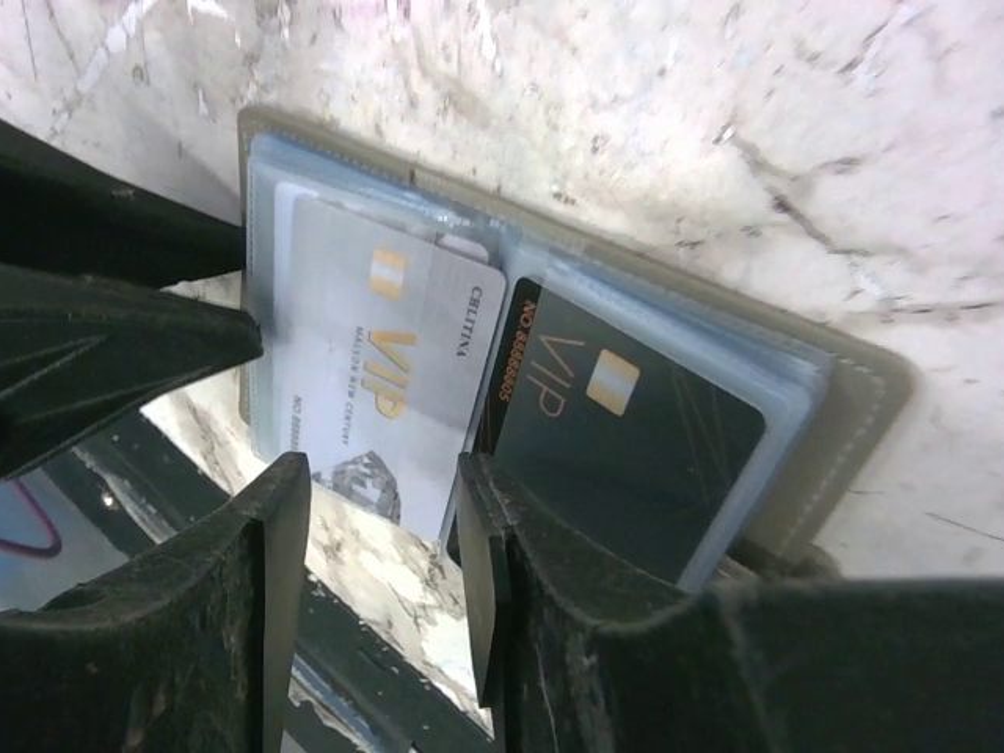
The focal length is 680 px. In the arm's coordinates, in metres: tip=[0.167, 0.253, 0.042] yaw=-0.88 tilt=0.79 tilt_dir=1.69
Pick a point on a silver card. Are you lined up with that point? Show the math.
Silver card: pixel (374, 361)
Going straight down, the gripper lands at: (444, 425)
Gap right in the image ≈ -0.020 m
Gap up in the image ≈ 0.012 m
Image right, in the arm's axes = (cos(yaw), sin(yaw)) = (cos(-0.88), sin(-0.88)) = (0.637, -0.771)
Image up, in the arm's axes = (-sin(yaw), cos(yaw)) = (0.771, 0.637)
Move = gap right × image right + gap up × image up = -0.020 × (0.637, -0.771) + 0.012 × (0.771, 0.637) = (-0.003, 0.023) m
Goal = tip + move = (0.167, 0.253) + (-0.003, 0.023) = (0.164, 0.276) m
Distance to move = √((-0.003)² + 0.023²) = 0.023 m
Lined up (within 0.02 m)? 0.023 ≥ 0.02, so no
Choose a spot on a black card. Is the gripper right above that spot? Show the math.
Black card: pixel (625, 432)
Going straight down, the gripper lands at: (444, 425)
Gap right in the image ≈ 0.044 m
Gap up in the image ≈ 0.016 m
Image right, in the arm's axes = (cos(yaw), sin(yaw)) = (cos(-0.88), sin(-0.88)) = (0.637, -0.771)
Image up, in the arm's axes = (-sin(yaw), cos(yaw)) = (0.771, 0.637)
Move = gap right × image right + gap up × image up = 0.044 × (0.637, -0.771) + 0.016 × (0.771, 0.637) = (0.040, -0.024) m
Goal = tip + move = (0.167, 0.253) + (0.040, -0.024) = (0.207, 0.229) m
Distance to move = √(0.040² + (-0.024)²) = 0.047 m
Lined up (within 0.02 m)? 0.047 ≥ 0.02, so no
